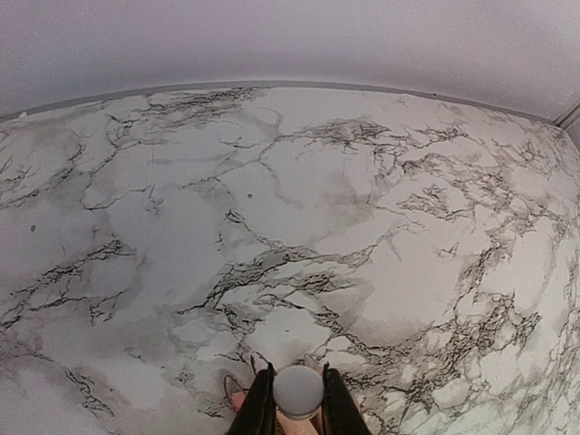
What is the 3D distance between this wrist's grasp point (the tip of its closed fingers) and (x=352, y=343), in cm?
12.0

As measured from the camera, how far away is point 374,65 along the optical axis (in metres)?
0.35

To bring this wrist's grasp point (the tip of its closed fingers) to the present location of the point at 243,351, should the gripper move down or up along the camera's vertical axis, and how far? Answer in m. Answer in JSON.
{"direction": "down", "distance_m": 0.028}

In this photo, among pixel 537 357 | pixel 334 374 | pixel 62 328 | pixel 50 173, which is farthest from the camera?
pixel 537 357

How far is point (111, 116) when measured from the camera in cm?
23.8

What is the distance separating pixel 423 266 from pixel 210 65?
29.1 centimetres

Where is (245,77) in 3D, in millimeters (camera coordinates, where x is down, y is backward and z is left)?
(-164, -314, 57)

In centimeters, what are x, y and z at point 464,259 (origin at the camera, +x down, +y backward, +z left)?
(3.5, -26.2, -16.2)

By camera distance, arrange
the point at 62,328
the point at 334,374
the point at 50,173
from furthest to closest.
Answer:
the point at 50,173, the point at 62,328, the point at 334,374

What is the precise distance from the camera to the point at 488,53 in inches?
14.03

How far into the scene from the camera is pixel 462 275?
0.827ft

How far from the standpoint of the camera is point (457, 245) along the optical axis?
0.27 m

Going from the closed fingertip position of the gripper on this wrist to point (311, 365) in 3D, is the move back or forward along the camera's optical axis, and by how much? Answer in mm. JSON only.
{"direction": "forward", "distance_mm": 95}

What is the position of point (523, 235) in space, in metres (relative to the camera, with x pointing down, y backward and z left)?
(0.014, -0.306, -0.281)

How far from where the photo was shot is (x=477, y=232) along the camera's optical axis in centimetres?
28.3

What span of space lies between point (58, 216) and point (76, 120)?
0.341ft

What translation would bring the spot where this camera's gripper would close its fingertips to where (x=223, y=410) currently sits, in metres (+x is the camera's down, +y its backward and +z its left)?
(0.062, -0.069, 0.046)

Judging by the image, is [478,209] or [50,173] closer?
[50,173]

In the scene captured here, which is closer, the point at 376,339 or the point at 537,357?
the point at 376,339

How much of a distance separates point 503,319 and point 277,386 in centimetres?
26.9

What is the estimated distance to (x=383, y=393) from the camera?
0.19 m

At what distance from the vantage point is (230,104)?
0.28 m

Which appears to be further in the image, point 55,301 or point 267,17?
point 267,17

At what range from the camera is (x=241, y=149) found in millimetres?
255

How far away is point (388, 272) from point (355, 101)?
0.654 ft

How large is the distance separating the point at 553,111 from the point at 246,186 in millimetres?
790

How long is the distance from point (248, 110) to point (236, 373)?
229mm
